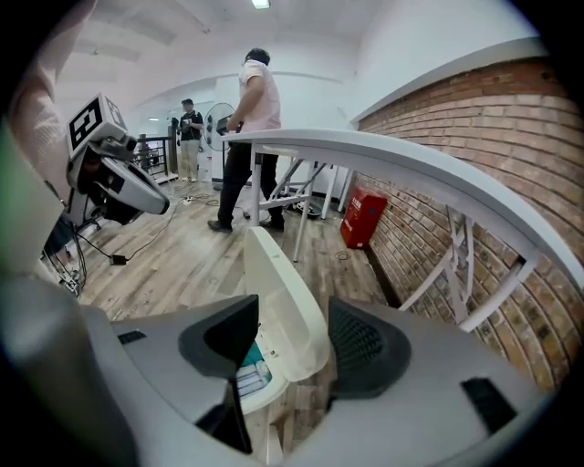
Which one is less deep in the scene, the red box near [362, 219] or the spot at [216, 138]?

The red box near [362, 219]

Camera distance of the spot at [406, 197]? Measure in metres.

0.77 m

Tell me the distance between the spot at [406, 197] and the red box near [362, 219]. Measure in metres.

0.40 m

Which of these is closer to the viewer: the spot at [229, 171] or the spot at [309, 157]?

The spot at [309, 157]

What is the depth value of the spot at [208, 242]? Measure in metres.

1.03 m

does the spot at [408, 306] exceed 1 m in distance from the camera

Nope

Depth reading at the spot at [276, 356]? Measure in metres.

0.20 m

